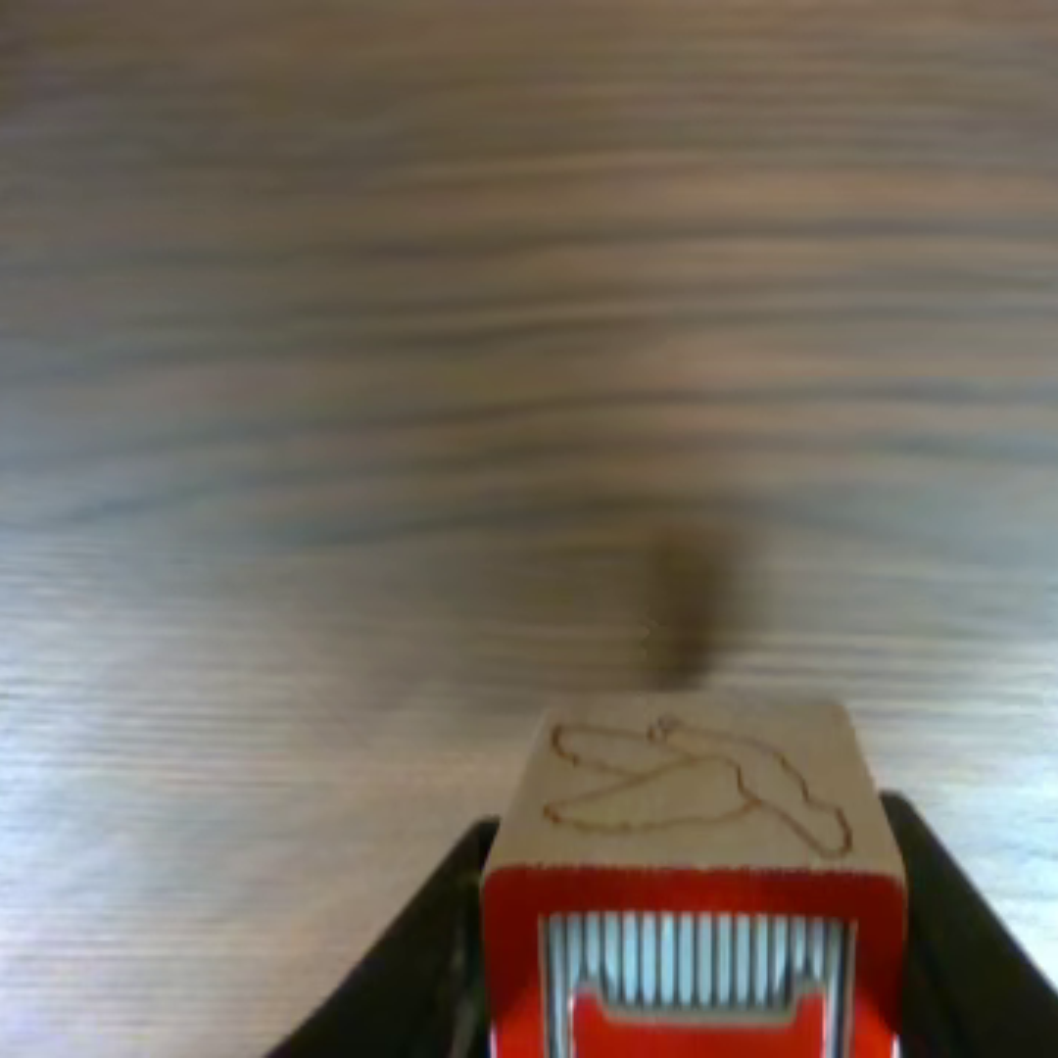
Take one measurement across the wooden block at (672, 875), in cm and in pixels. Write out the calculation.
Real span ~ 3.0 cm
Edge pixels: (486, 875), (903, 875)
Span in pixels = 903 - 486 = 417 px
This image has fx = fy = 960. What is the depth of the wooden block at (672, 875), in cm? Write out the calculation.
Depth = focal length * real span / span in pixels = 960 * 3.0 / 417 = 6.9 cm
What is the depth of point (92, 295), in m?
0.096
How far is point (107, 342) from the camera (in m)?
0.098
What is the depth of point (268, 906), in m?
0.124
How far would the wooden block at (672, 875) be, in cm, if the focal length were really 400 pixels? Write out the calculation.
Depth = focal length * real span / span in pixels = 400 * 3.0 / 417 = 2.9 cm
